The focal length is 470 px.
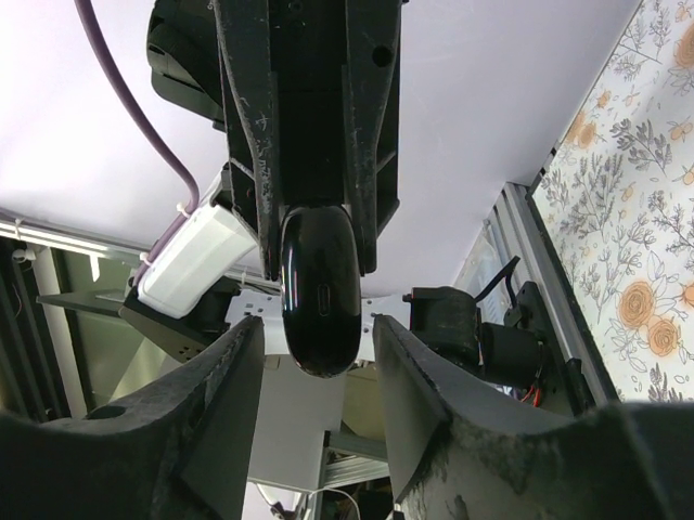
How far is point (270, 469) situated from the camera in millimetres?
2236

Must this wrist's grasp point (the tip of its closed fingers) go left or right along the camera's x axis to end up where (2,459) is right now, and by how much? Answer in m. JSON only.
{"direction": "left", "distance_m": 0.016}

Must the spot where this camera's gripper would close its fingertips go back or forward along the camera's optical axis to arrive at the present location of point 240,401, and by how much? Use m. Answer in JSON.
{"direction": "back", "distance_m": 0.044}

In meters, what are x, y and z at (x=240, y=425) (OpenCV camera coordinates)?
(-0.024, 0.038, 0.105)

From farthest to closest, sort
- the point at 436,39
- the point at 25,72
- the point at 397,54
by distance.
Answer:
the point at 25,72, the point at 436,39, the point at 397,54

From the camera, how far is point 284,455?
2.277 m

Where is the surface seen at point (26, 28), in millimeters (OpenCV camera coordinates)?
(-436, -315, 611)

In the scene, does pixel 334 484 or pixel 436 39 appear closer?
pixel 436 39

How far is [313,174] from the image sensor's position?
0.212m

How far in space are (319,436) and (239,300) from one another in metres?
2.048

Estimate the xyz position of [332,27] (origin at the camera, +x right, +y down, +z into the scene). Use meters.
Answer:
(-0.006, -0.092, 0.186)

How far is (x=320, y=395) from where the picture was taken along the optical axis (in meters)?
2.461

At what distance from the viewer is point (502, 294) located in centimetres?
64.4

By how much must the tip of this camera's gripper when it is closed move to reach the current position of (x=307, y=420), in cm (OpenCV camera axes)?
(-19.6, 80.4, 223.2)

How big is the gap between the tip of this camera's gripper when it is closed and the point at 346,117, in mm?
72

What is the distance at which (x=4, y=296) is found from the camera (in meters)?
2.738

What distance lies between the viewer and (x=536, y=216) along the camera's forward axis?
60.9cm

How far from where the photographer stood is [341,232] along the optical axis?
12.8 centimetres

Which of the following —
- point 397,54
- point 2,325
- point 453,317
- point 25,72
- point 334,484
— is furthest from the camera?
point 2,325

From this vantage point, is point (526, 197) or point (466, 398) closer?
point (466, 398)

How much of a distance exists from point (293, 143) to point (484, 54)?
1.635ft

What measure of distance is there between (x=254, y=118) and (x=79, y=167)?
0.726 metres

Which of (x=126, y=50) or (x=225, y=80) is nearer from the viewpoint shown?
(x=225, y=80)

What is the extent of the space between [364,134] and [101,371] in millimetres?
4448

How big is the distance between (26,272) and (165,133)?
112.70 inches

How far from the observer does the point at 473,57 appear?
24.15 inches

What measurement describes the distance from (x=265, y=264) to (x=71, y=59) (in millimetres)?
670
